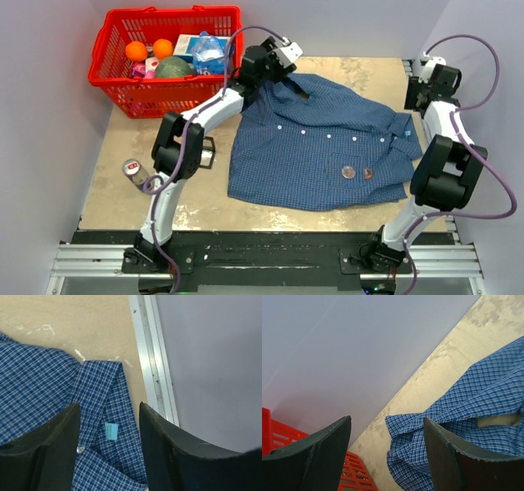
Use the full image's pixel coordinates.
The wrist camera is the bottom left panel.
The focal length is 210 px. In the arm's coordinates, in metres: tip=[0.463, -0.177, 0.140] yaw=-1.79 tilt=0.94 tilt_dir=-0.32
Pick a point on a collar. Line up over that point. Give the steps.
Collar: at (100, 385)
Where the gripper would land: (98, 402)
Offset right in the image: about 0.003 m
Offset up in the image: about 0.020 m
Image right, in the arm's axes = (cos(yaw), sin(yaw)) = (cos(-1.79), sin(-1.79)) = (-0.217, -0.976)
Image up, in the arm's axes = (-sin(yaw), cos(yaw)) = (0.976, -0.217)
Move = offset right * image right + offset up * image up = 0.003 * (-0.217, -0.976) + 0.020 * (0.976, -0.217) = (0.019, -0.007) m
Target = tip + move = (0.463, -0.177) + (0.019, -0.007) = (0.482, -0.184) m
Length of the move = sqrt(0.019^2 + (-0.007)^2) = 0.02025 m
Lined up to begin with (within 0.02 m)? 0.02025 >= 0.02, so no
